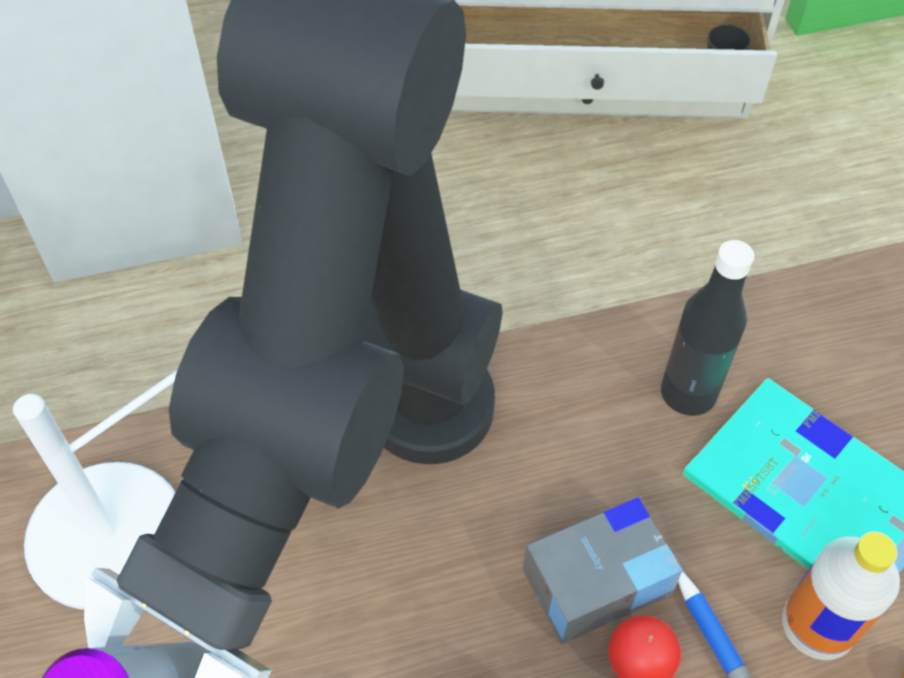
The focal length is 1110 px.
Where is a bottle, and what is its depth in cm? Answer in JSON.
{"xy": [842, 595], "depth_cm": 91.2}
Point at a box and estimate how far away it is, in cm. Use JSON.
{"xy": [600, 569], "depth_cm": 99.4}
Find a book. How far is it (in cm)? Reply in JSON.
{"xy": [800, 477], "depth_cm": 109.8}
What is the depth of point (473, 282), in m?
2.190
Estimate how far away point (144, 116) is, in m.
1.904
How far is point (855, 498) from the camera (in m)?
1.085
